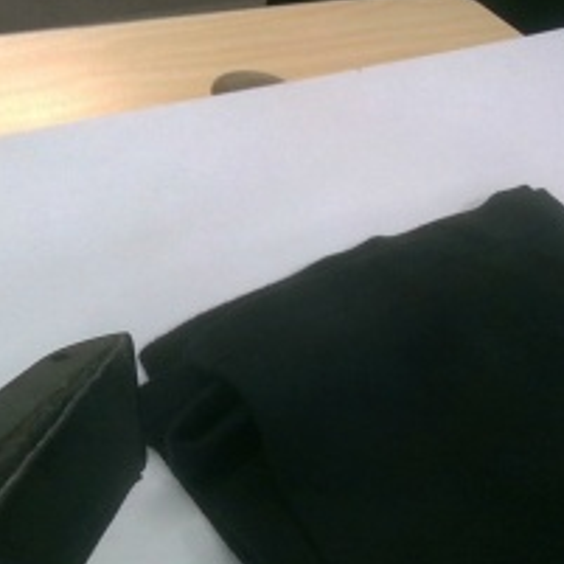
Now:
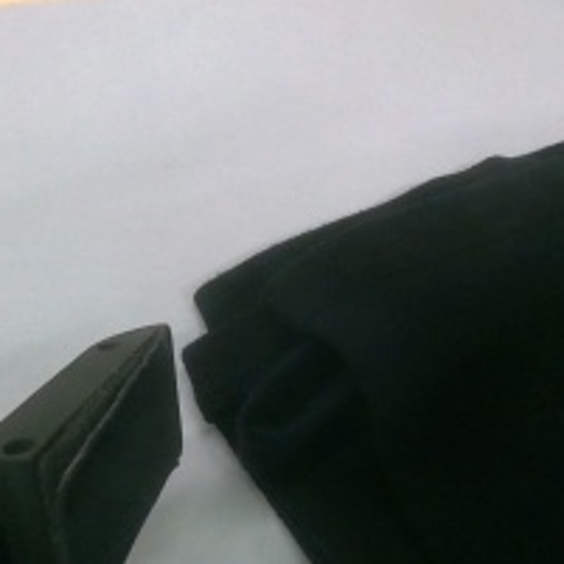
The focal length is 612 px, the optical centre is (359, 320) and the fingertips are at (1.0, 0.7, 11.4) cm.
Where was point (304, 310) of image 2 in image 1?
[211, 360]
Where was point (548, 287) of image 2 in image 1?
[404, 336]
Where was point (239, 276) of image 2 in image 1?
[172, 339]
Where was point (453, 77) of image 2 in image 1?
[348, 173]
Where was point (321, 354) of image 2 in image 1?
[226, 391]
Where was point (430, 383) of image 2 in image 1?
[311, 409]
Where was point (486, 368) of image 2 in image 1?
[354, 397]
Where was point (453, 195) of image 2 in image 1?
[333, 270]
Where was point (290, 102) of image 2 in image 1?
[216, 201]
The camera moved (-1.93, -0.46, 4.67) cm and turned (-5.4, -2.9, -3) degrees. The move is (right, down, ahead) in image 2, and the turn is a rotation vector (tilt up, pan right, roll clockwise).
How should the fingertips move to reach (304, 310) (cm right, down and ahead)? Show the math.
Match in image 1: (211, 360)
Lens distortion: small
Without the rotation = (211, 360) rotated by (5.4, 2.9, 3) degrees = (243, 295)
Disparity in x = 243 − 304 = -61 px
Pixels from centre = 243 − 359 = -116 px
Depth = (focal length × move right − pixels from centre × move ahead) ÷ disparity = (612 × (-1.93) − (-116) × 4.67) ÷ (-61) = (-1181.16 − (-541.72)) ÷ (-61) = -639.44 ÷ (-61) = 10.5 cm
Right of the camera = (x − centre x) × depth ÷ focal length = (304 − 359) × 10.5 ÷ 612 = -0.9 cm
Down from the camera = (y − centre y) × depth ÷ focal length = (310 − 320) × 10.5 ÷ 612 = -0.2 cm
Offset = (right, down, depth) − fingertips = (-0.9, -0.2, 10.5) − (1.0, 0.7, 11.4) = (-1.9, -0.9, -0.9) cm
Between the fingers? maybe
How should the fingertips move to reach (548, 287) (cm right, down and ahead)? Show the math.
Match in image 1: (404, 336)
Lens distortion: small
Without the rotation = (404, 336) rotated by (5.4, 2.9, 3) degrees = (436, 281)
Disparity in x = 436 − 548 = -112 px
Pixels from centre = 436 − 359 = 77 px
Depth = (focal length × move right − pixels from centre × move ahead) ÷ disparity = (612 × (-1.93) − 77 × 4.67) ÷ (-112) = (-1181.16 − 359.59) ÷ (-112) = -1540.75 ÷ (-112) = 13.8 cm
Right of the camera = (x − centre x) × depth ÷ focal length = (548 − 359) × 13.8 ÷ 612 = 4.3 cm
Down from the camera = (y − centre y) × depth ÷ focal length = (287 − 320) × 13.8 ÷ 612 = -0.7 cm
Offset = (right, down, depth) − fingertips = (4.3, -0.7, 13.8) − (1.0, 0.7, 11.4) = (3.3, -1.4, 2.4) cm
Between the fingers? no
